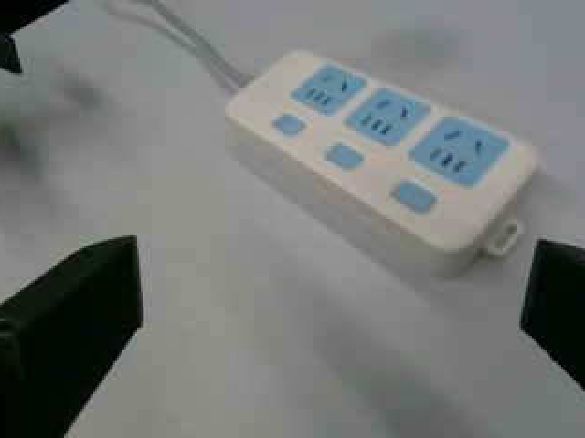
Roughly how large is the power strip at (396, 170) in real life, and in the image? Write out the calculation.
Real size ~ 17.4 cm
Opposite edges: (231, 100), (522, 224)
Apparent size = sqrt((522 - 231)**2 + (224 - 100)**2) = 316 px
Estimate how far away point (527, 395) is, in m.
0.15
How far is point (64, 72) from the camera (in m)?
0.38
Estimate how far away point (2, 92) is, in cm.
39.2
